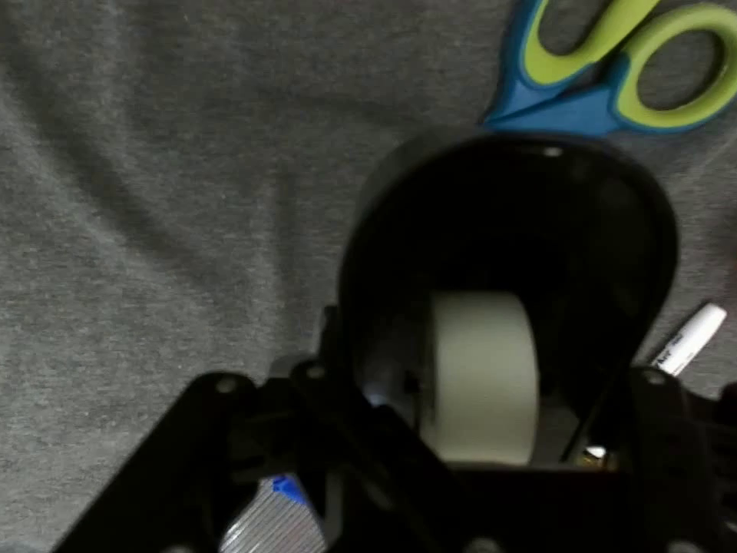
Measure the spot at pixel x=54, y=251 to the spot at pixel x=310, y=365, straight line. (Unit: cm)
14.5 cm
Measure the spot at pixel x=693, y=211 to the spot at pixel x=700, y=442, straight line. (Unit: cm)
16.6 cm
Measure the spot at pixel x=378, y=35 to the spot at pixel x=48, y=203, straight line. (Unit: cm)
13.5 cm
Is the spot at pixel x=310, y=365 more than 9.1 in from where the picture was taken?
no
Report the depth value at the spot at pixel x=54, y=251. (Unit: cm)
21.6 cm
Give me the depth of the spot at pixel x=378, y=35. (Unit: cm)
19.3 cm
